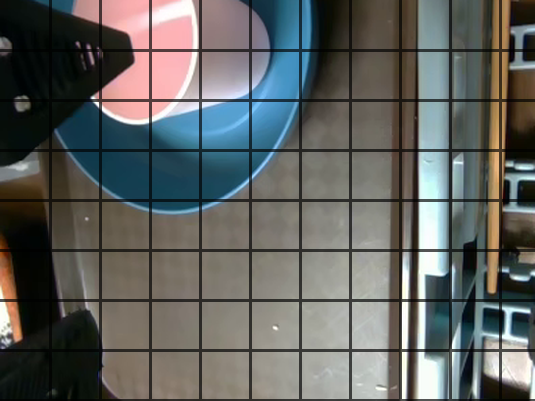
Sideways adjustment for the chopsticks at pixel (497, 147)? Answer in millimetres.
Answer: right 87
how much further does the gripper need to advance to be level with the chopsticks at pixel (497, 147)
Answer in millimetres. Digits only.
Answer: 119
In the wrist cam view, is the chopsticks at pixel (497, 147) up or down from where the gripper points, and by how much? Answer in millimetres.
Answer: up 3
